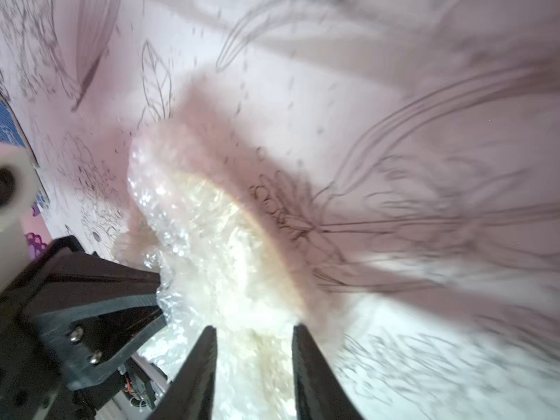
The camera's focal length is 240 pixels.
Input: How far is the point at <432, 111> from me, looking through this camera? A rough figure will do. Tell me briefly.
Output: Its depth is about 8 cm.
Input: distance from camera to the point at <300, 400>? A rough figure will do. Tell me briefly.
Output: The camera is 9 cm from the point at <300, 400>.
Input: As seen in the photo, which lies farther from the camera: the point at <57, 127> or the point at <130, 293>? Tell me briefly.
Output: The point at <57, 127> is farther.
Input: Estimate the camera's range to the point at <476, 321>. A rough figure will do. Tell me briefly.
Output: 9 cm from the camera.
